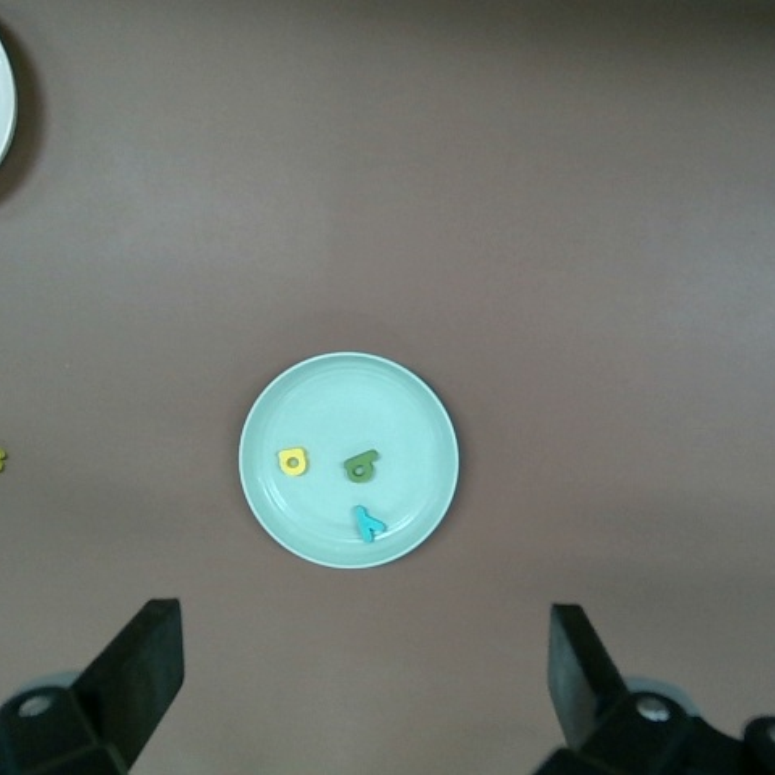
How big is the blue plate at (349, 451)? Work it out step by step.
Real span ≈ 19.7 cm
Edge pixels: (272, 383), (426, 537)
Apparent span = √((426 − 272)² + (537 − 383)²) = 218 px
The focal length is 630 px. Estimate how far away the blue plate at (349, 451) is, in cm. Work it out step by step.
Distance = focal length × real span / apparent span = 630 × 19.7 / 218 = 56.9 cm
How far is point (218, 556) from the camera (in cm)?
60.3
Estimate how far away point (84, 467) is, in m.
0.599
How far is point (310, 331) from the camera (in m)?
0.578
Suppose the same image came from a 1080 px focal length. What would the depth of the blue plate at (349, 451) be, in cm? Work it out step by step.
Distance = focal length × real span / apparent span = 1080 × 19.7 / 218 = 97.6 cm
